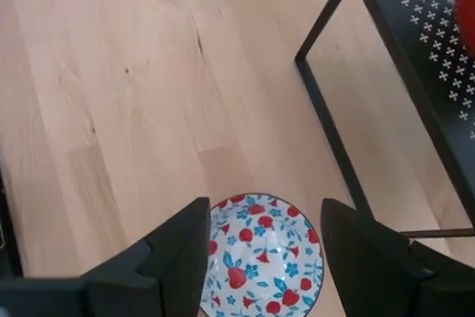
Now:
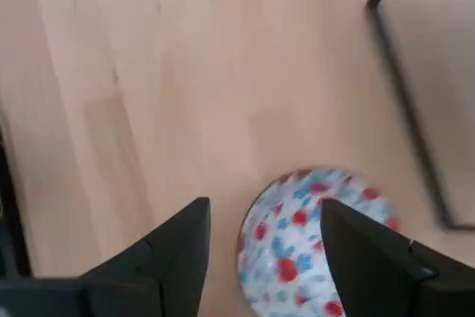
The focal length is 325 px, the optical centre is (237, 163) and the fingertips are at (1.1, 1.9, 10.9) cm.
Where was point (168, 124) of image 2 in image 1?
[137, 165]
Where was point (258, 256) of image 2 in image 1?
[210, 267]
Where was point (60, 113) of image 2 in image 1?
[50, 162]
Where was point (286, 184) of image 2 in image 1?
[225, 207]
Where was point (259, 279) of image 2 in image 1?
[211, 286]
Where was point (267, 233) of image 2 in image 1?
[217, 248]
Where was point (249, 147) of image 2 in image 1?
[202, 180]
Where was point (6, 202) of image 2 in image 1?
[7, 236]
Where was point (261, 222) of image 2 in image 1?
[211, 239]
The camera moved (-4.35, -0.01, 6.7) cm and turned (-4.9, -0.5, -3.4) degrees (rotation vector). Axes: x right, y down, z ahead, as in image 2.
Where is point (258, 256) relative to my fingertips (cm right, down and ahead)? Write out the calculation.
Same point in image 1: (210, 267)
Lens distortion: small
With the camera's turn undone = (210, 267) rotated by (4.9, 0.5, 3.4) degrees = (208, 235)
Disparity in x = 208 - 258 = -50 px
Pixels from centre = 208 - 237 = -29 px
Depth = (focal length × move right - pixels from centre × move ahead) / disparity = (325 × (-4.35) - (-29) × 6.7) / (-50) = (-1413.75 - (-194.3)) / (-50) = -1219.45 / (-50) = 24.4 cm
Right of the camera = (x - centre x) × depth / focal length = (258 - 237) × 24.4 / 325 = 1.6 cm
Down from the camera = (y - centre y) × depth / focal length = (256 - 163) × 24.4 / 325 = 7.0 cm
Offset = (right, down, depth) - fingertips = (1.6, 7.0, 24.4) - (1.1, 1.9, 10.9) = (0.5, 5.1, 13.5) cm
Would the fingertips close on that exact spot? no
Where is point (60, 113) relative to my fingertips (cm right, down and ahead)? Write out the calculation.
Same point in image 1: (50, 162)
Lens distortion: small
With the camera's turn undone = (50, 162) rotated by (4.9, 0.5, 3.4) degrees = (54, 123)
Disparity in y = 123 - 113 = 10 px
Pixels from centre = 123 - 163 = -40 px
Depth = (focal length × move down - pixels from centre × move ahead) / disparity = (325 × (-0.01) - (-40) × 6.7) / 10 = (-3.25 - (-268)) / 10 = 264.75 / 10 = 26.5 cm
Right of the camera ≈ -14.6 cm
Down from the camera ≈ -4.1 cm
Offset = (right, down, depth) - fingertips = (-14.6, -4.1, 26.5) - (1.1, 1.9, 10.9) = (-15.7, -6.0, 15.6) cm
Would the fingertips close on that exact spot? no
